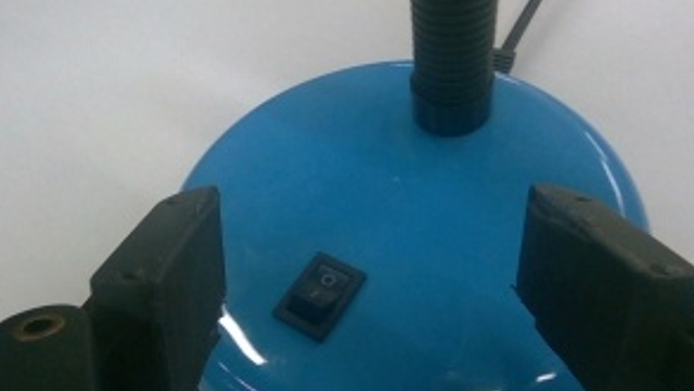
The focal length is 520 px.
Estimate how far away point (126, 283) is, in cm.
6.9
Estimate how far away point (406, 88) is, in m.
0.169
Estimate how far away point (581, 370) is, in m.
0.083
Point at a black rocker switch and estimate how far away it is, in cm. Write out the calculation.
Location: (320, 295)
Endpoints: (298, 328), (343, 261)
Size in pixels = √((343 − 298)² + (328 − 261)²) = 81 px
Physical size ≈ 2.0 cm
Depth = focal length × physical size / size in pixels = 520 × 2.0 / 81 = 12.8 cm
